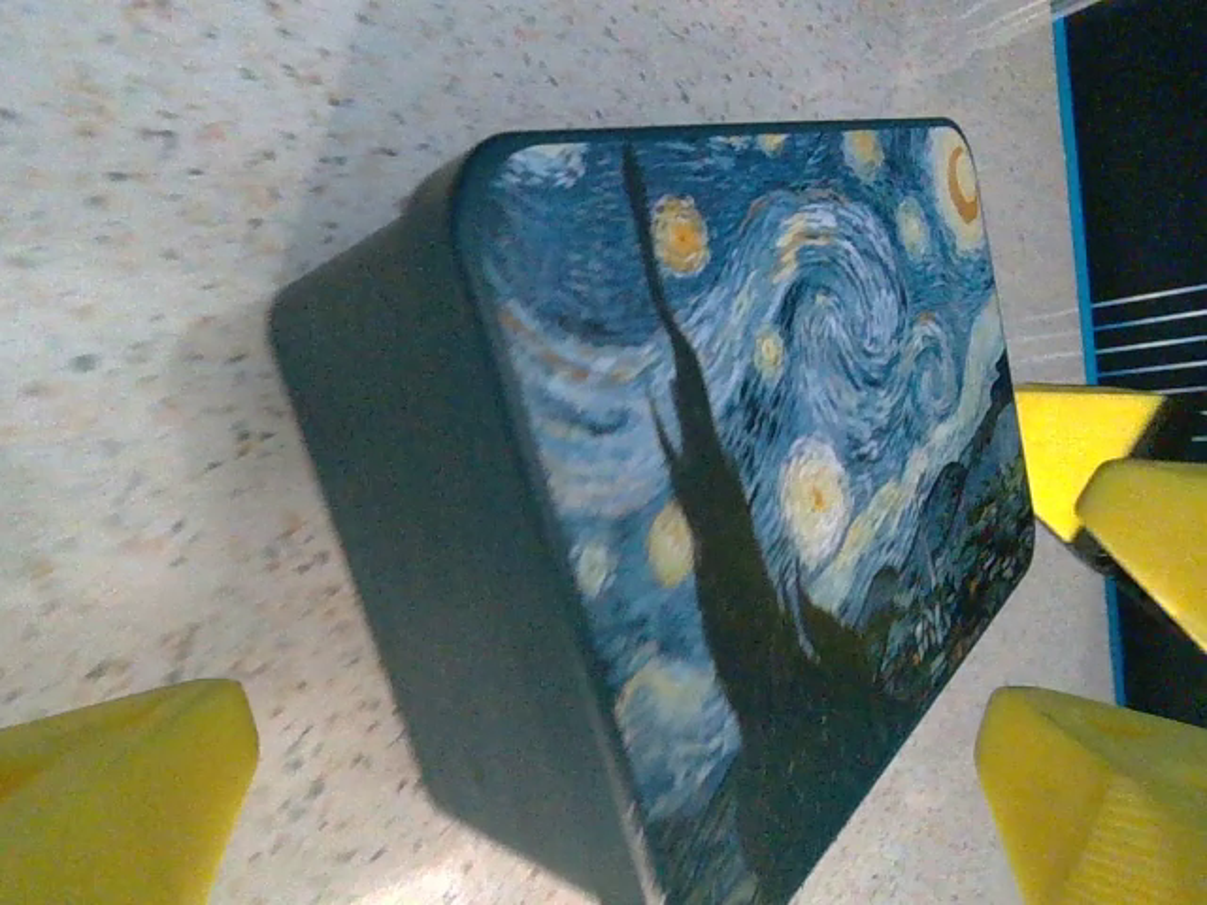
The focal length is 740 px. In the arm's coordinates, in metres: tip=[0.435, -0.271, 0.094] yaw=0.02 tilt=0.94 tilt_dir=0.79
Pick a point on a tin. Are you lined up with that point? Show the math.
Tin: pixel (755, 472)
Where the gripper would land if lowered vertically: (566, 709)
Offset right in the image ≈ 0.036 m
Offset up in the image ≈ 0.034 m
Image right, in the arm's axes = (cos(yaw), sin(yaw)) = (cos(0.02), sin(0.02)) = (1.000, 0.020)
Image up, in the arm's axes = (-sin(yaw), cos(yaw)) = (-0.020, 1.000)
Move = offset right * image right + offset up * image up = 0.036 * (1.000, 0.020) + 0.034 * (-0.020, 1.000) = (0.035, 0.035) m
New position = tip + move = (0.435, -0.271) + (0.035, 0.035) = (0.470, -0.236) m
Distance to move = sqrt(0.035^2 + 0.035^2) = 0.049 m
Lined up (within 0.02 m)? 0.049 >= 0.02, so no
